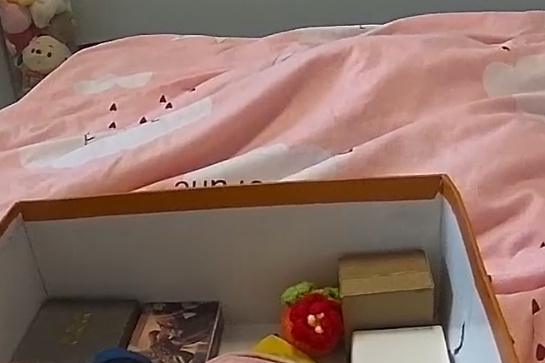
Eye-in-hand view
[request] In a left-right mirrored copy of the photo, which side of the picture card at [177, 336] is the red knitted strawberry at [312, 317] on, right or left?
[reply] left
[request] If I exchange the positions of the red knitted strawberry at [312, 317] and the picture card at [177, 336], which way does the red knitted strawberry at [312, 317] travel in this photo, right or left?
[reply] left
